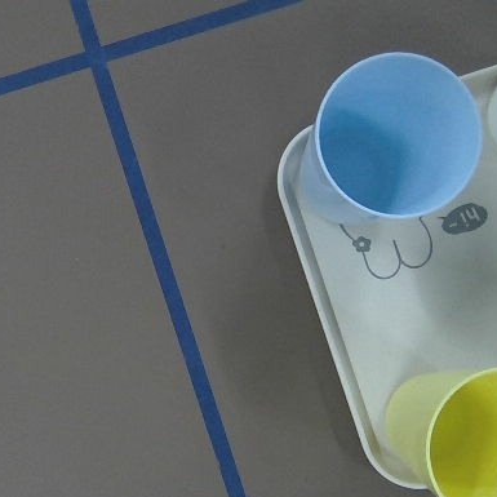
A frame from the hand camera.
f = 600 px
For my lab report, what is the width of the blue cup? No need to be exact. 8cm.
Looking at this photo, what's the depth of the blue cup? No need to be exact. 34cm.
